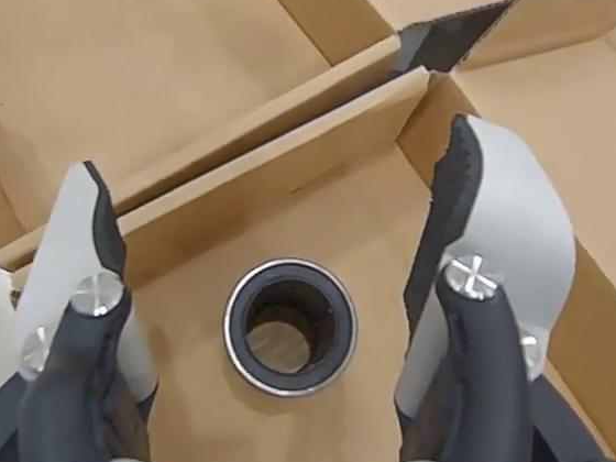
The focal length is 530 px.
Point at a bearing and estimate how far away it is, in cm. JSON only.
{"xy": [288, 298], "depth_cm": 22.9}
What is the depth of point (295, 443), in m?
0.246
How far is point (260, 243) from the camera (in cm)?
28.4
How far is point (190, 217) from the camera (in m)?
0.241
